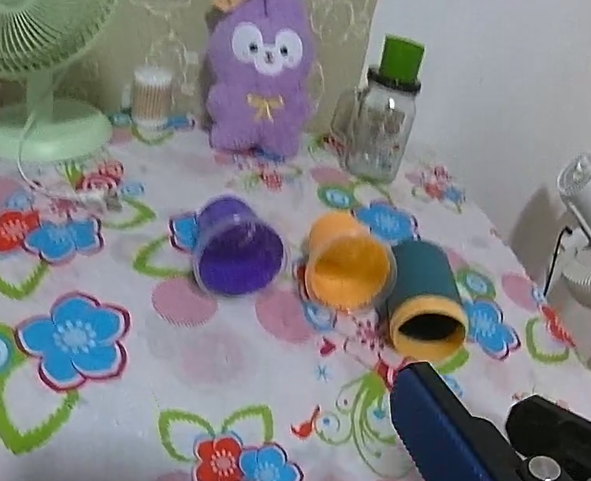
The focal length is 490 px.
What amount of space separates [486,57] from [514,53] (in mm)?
63

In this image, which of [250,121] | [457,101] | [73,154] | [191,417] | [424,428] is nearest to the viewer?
[424,428]

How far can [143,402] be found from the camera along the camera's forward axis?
0.30 meters

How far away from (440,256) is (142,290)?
265 millimetres

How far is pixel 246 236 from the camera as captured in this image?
421 mm

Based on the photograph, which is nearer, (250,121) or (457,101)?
(250,121)

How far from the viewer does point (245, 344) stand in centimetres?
36.6

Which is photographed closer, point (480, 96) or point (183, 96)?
point (183, 96)

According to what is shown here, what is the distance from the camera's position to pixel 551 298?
3.087ft

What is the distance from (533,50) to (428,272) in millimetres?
579

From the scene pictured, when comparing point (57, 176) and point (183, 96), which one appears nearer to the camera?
point (57, 176)

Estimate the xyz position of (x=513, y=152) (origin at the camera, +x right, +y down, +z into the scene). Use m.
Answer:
(0.424, -0.158, 0.853)

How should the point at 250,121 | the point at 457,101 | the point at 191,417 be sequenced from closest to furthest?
the point at 191,417
the point at 250,121
the point at 457,101

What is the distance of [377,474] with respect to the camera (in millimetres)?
299

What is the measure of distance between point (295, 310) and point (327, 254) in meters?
0.06

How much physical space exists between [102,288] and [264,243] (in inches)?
5.51

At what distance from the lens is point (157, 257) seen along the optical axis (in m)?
0.42

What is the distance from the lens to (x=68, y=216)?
437mm

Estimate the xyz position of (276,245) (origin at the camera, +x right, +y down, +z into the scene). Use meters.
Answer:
(-0.016, 0.004, 0.397)

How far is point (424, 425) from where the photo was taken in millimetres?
102

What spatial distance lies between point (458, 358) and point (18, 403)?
1.159 feet

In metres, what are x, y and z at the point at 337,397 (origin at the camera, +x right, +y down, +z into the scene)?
(0.034, 0.115, 0.345)

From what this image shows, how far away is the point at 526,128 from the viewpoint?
82.9 centimetres
